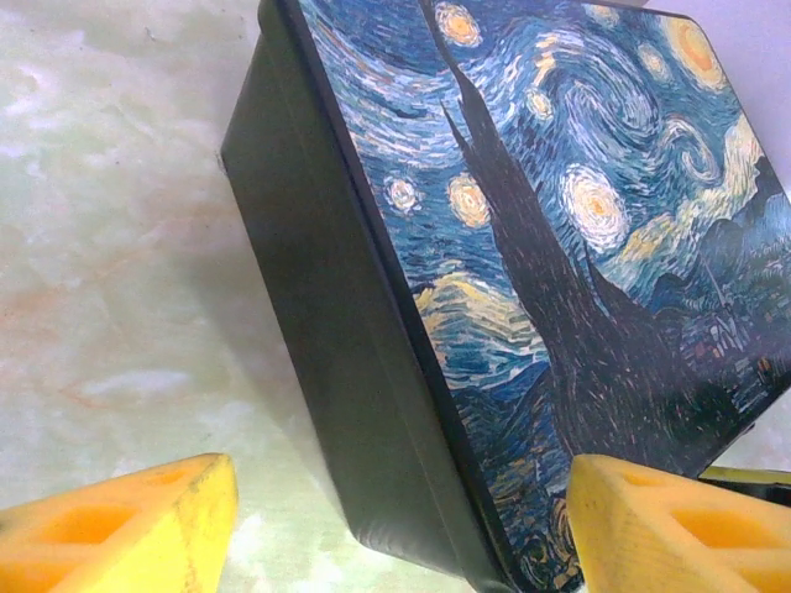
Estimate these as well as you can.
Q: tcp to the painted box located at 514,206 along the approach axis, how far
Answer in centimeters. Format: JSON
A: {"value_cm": 6.8}
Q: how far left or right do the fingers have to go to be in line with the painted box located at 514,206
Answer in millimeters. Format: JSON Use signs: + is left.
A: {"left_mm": -32}
